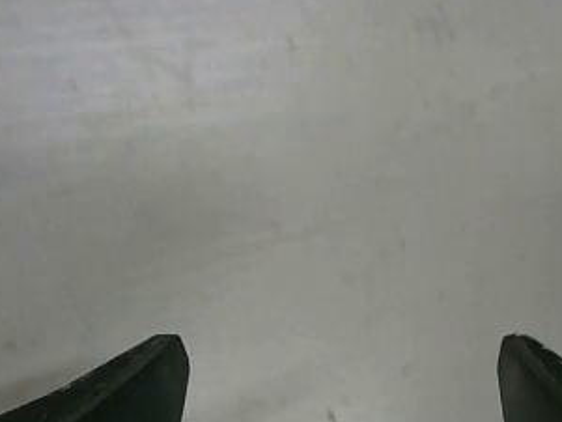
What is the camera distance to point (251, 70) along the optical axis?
209 millimetres

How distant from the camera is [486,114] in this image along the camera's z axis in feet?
0.803

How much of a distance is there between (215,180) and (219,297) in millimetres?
32

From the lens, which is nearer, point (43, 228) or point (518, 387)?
point (518, 387)

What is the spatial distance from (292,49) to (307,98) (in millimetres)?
14

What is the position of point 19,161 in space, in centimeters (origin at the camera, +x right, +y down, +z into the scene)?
(-6.2, -1.2, 18.4)

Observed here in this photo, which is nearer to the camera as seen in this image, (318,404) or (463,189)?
(318,404)

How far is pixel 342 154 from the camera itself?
0.221 metres

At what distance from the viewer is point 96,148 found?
19.1cm

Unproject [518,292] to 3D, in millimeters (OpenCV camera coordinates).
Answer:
(85, 29, 251)

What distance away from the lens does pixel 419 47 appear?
233 millimetres

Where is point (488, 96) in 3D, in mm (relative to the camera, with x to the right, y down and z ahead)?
(71, -39, 245)

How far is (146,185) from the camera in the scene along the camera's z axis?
7.73 inches

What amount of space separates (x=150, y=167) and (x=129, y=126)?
0.45 inches

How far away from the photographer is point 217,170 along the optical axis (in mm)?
204

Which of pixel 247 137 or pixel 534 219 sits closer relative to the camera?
pixel 247 137

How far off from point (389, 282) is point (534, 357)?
0.110 meters

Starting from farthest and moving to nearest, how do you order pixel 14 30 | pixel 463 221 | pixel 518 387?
pixel 463 221
pixel 14 30
pixel 518 387

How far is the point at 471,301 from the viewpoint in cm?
24.2

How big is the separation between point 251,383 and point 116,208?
0.062 metres

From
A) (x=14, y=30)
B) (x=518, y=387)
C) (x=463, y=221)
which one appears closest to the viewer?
(x=518, y=387)

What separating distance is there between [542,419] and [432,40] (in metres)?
0.156

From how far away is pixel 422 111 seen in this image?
234mm
